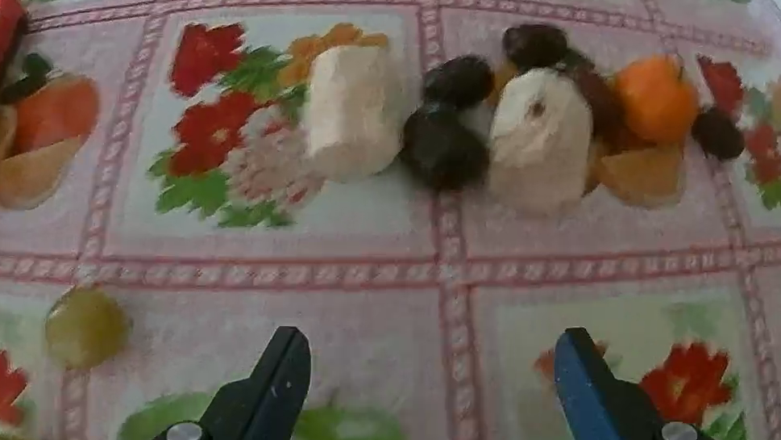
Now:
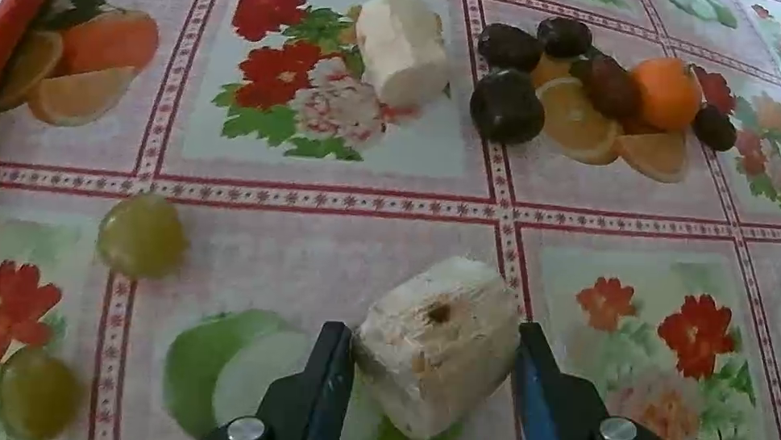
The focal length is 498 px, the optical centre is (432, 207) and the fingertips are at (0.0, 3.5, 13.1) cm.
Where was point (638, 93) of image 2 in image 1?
[620, 104]
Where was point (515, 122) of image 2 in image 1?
[459, 168]
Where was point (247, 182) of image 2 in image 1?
[181, 260]
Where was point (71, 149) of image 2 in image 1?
[26, 234]
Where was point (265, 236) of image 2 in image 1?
[200, 316]
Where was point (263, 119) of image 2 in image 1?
[196, 187]
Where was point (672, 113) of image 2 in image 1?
[663, 122]
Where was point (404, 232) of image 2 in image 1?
[338, 304]
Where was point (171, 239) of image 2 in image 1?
[111, 327]
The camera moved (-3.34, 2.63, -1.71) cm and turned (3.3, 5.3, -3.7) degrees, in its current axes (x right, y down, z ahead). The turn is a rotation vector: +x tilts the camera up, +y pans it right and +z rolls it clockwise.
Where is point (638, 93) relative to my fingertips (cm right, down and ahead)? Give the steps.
Match in image 1: (620, 104)
Lens distortion: too large to triangulate
Depth by eye: about 19.9 cm
Right of the camera: about 8.9 cm
Down from the camera: about -4.9 cm
From the fingertips = (right, down, depth) - fingertips = (8.9, -4.9, 19.9) - (0.0, 3.5, 13.1) = (8.9, -8.4, 6.8) cm
Is that point where the fingertips would close? no
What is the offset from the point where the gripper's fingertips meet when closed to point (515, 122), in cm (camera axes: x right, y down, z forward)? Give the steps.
Match in image 1: (459, 168)
Lens distortion: small
Without the rotation = (459, 168) rotated by (-3.3, -5.3, 3.7) degrees = (414, 197)
Shift in x = 414 - 515 = -101 px
Pixels from centre = 414 - 432 = -18 px
Depth = (focal length * move right - pixels from centre * move ahead) / shift = (498 * (-3.34) - (-18) * (-1.71)) / (-101) = (-1663.32 - 30.78) / (-101) = -1694.1 / (-101) = 16.8 cm
Right of the camera = (x - centre x) * depth / focal length = (515 - 432) * 16.8 / 498 = 2.8 cm
Down from the camera = (y - centre y) * depth / focal length = (122 - 207) * 16.8 / 498 = -2.9 cm
From the fingertips = (right, down, depth) - fingertips = (2.8, -2.9, 16.8) - (0.0, 3.5, 13.1) = (2.8, -6.4, 3.7) cm
Is that point where the fingertips would close? no
